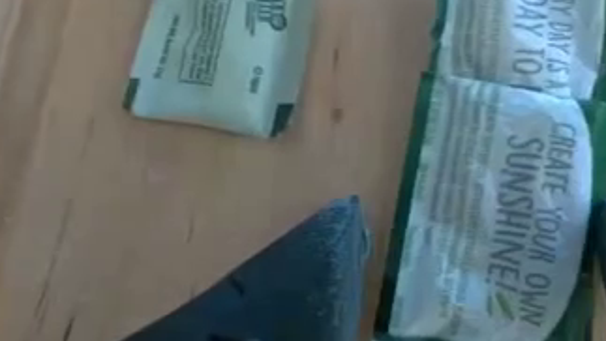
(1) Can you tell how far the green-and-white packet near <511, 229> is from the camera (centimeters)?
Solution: Approx. 10 cm.
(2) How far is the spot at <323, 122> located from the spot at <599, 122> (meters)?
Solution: Approx. 0.05 m.
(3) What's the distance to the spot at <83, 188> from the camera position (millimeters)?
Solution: Approx. 124 mm.
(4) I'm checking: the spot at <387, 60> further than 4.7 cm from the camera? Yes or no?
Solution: Yes.
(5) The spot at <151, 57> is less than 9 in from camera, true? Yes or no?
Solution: Yes.
